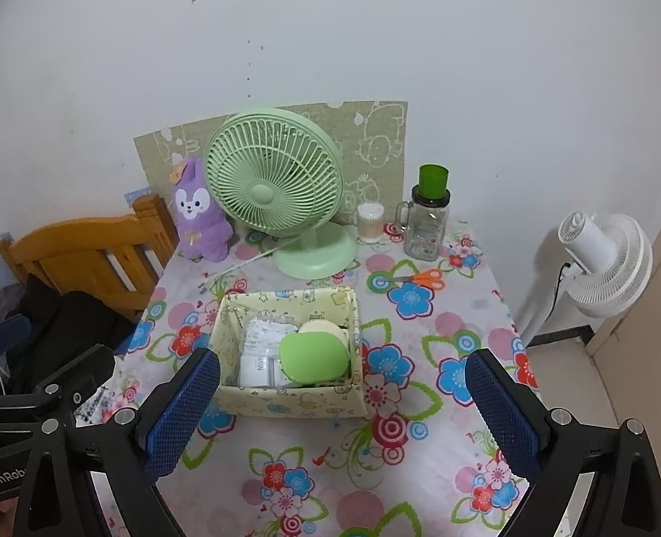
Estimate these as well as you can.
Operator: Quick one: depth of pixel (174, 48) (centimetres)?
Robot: 42
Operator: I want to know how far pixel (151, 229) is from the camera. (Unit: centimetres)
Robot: 66
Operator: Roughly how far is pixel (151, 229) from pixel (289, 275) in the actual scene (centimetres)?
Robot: 38
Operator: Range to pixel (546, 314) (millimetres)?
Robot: 719
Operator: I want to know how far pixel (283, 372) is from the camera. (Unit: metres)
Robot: 0.37
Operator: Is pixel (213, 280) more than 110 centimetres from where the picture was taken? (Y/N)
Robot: N
